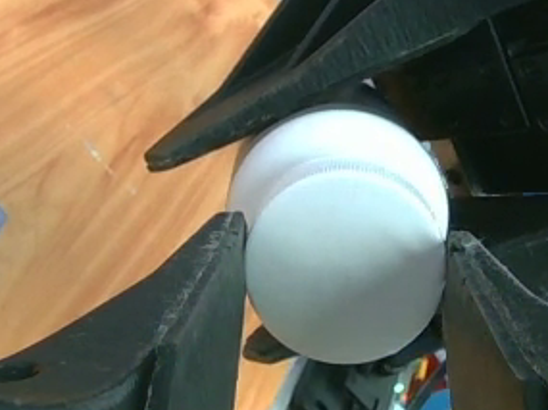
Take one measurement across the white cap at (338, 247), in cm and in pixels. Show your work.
Actual size ≈ 5.2 cm
Endpoints: (338, 108), (338, 362)
Size in pixels = 362 - 108 = 254 px
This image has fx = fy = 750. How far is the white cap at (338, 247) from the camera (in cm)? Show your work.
Depth = focal length * actual size / size in pixels = 750 * 5.2 / 254 = 15.4 cm
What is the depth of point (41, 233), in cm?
37.8
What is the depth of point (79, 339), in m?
0.082
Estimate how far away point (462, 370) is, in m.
0.079
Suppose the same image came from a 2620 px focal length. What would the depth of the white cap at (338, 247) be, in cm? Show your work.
Depth = focal length * actual size / size in pixels = 2620 * 5.2 / 254 = 53.6 cm
